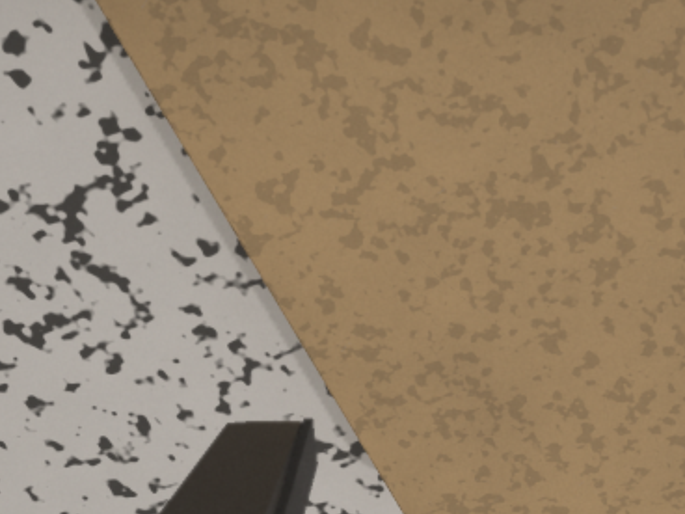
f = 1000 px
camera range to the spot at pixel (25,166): 232 mm.
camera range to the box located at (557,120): 179 mm.
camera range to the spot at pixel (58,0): 212 mm.
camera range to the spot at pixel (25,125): 227 mm.
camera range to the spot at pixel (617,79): 174 mm.
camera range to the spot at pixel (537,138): 182 mm.
